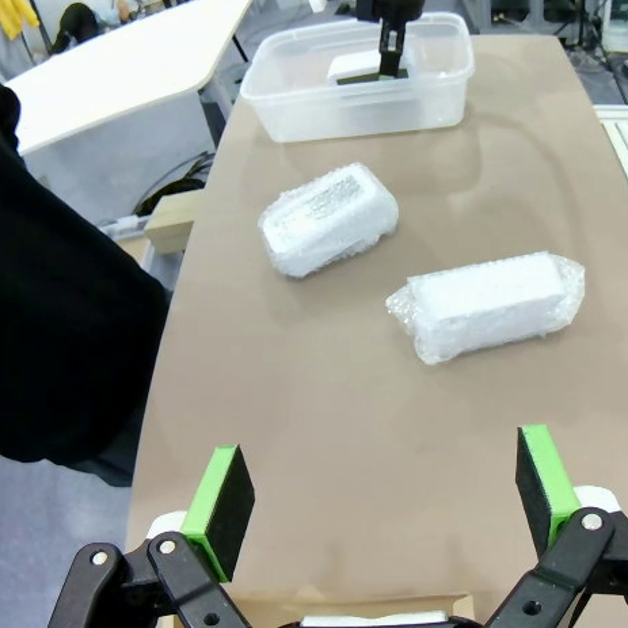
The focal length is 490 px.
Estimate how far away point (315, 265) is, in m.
0.557
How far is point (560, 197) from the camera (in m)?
0.583
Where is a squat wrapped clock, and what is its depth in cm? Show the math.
Position in the image: (328, 220)
Edges: (266, 248), (389, 192)
Size in the image = √((389 - 266)² + (248 - 192)²) = 135 px
True size ≈ 15.1 cm
Distance = focal length · true size / size in the image = 490 · 15.1 / 135 = 54.8 cm
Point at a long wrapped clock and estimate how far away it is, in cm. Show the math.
Position in the image: (487, 307)
Edges: (404, 324), (583, 289)
Size in the image = √((583 - 404)² + (324 - 289)²) = 182 px
True size ≈ 16.8 cm
Distance = focal length · true size / size in the image = 490 · 16.8 / 182 = 45.2 cm
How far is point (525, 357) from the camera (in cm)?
48.1
